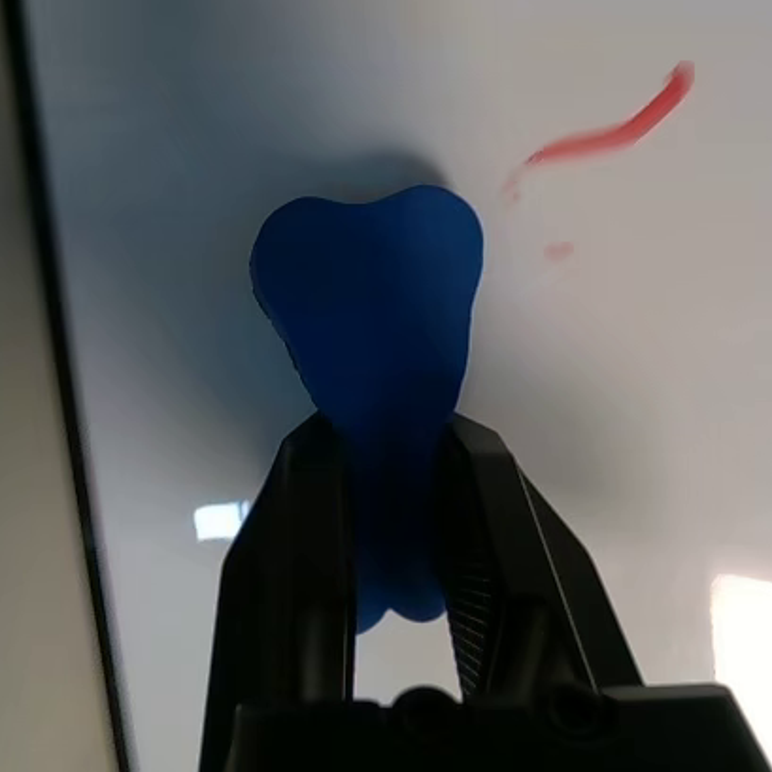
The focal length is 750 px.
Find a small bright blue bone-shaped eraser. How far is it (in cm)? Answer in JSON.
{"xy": [365, 287], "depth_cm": 12.1}
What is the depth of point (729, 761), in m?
0.064
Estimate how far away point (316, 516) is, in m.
0.098
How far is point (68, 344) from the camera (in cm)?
15.7
